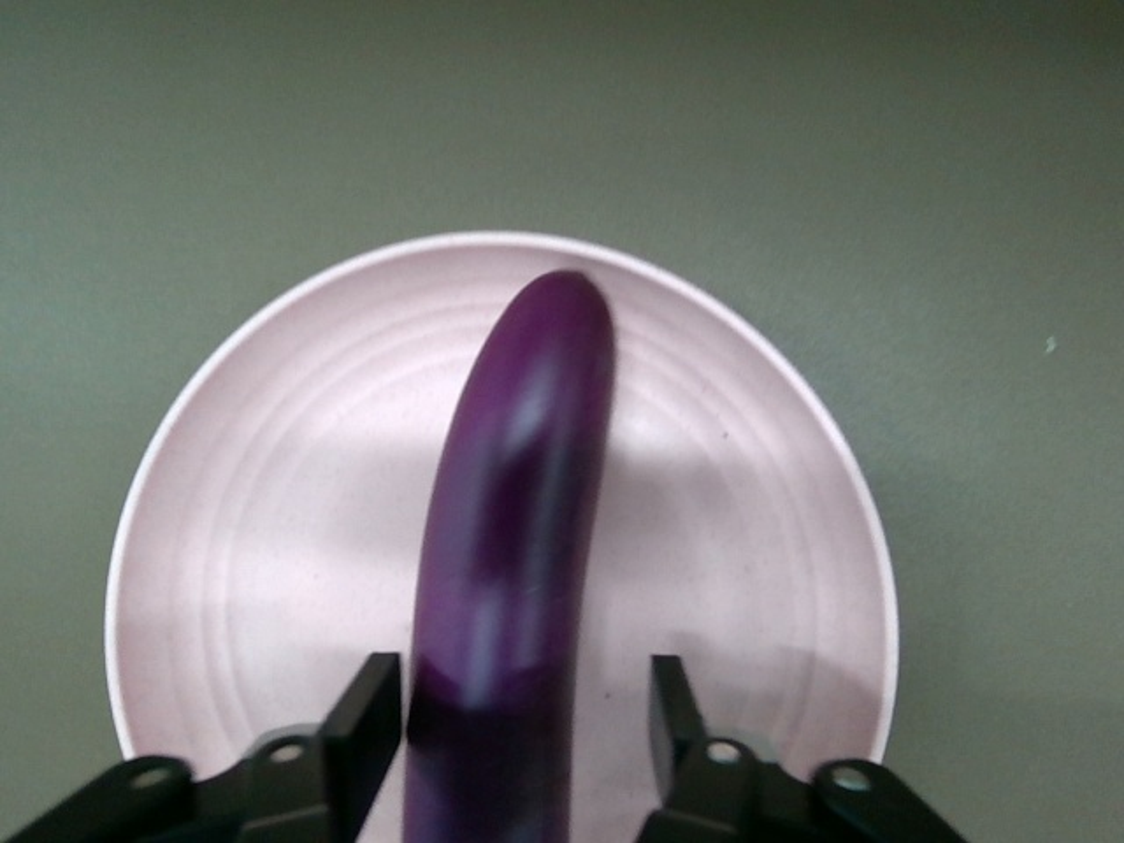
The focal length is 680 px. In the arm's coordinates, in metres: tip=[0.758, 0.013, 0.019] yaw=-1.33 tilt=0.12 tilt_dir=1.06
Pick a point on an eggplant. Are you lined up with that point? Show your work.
Eggplant: at (510, 525)
Going straight down, the gripper lands at: (524, 686)
Offset right in the picture ~ 0.000 m
Offset up in the picture ~ 0.041 m
Picture right, in the arm's axes = (cos(yaw), sin(yaw)) = (cos(-1.33), sin(-1.33)) = (0.238, -0.971)
Picture up, in the arm's axes = (-sin(yaw), cos(yaw)) = (0.971, 0.238)
Move = offset right * picture right + offset up * picture up = 0.000 * (0.238, -0.971) + 0.041 * (0.971, 0.238) = (0.040, 0.010) m
Target = tip + move = (0.758, 0.013) + (0.040, 0.010) = (0.798, 0.023) m
Distance to move = sqrt(0.040**2 + 0.010**2) = 0.041 m
Lined up (within 0.02 m)? 0.041 >= 0.02, so no
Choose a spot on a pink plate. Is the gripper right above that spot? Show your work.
Pink plate: at (264, 571)
Going straight down, the gripper lands at: (524, 686)
Offset right in the picture ~ -0.075 m
Offset up in the picture ~ 0.025 m
Picture right, in the arm's axes = (cos(yaw), sin(yaw)) = (cos(-1.33), sin(-1.33)) = (0.238, -0.971)
Picture up, in the arm's axes = (-sin(yaw), cos(yaw)) = (0.971, 0.238)
Move = offset right * picture right + offset up * picture up = -0.075 * (0.238, -0.971) + 0.025 * (0.971, 0.238) = (0.006, 0.079) m
Target = tip + move = (0.758, 0.013) + (0.006, 0.079) = (0.764, 0.092) m
Distance to move = sqrt(0.006**2 + 0.079**2) = 0.079 m
Lined up (within 0.02 m)? 0.079 >= 0.02, so no
